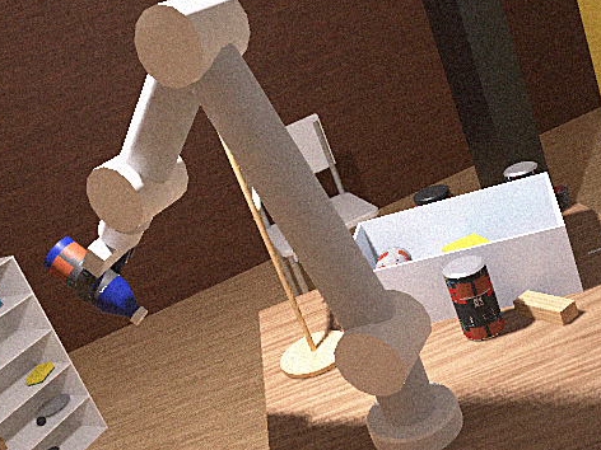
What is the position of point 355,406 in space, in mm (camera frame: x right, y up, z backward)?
(85, -278, -1025)

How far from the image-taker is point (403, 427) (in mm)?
881

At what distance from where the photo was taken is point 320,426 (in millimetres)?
1009

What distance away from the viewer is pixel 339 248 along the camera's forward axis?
2.696ft

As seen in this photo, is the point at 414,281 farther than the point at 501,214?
No

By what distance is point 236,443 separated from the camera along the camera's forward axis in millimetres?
2378

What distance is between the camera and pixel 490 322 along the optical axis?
104.9cm

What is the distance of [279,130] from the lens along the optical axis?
2.635ft

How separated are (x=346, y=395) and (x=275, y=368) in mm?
204

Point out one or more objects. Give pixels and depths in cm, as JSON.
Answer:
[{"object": "bottle", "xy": [108, 289], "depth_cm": 107.9}, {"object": "can", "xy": [474, 298], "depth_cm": 103.5}, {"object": "block", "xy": [545, 308], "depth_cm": 103.9}]

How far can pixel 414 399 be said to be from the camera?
2.851 ft

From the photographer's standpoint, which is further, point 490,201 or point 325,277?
point 490,201

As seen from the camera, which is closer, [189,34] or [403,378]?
[189,34]

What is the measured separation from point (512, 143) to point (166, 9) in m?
2.32

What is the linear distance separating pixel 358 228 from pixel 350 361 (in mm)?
562

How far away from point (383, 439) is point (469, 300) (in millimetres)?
275

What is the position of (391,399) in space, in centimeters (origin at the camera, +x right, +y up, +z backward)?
(11.8, -22.8, -87.1)

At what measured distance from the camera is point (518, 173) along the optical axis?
4.367 ft
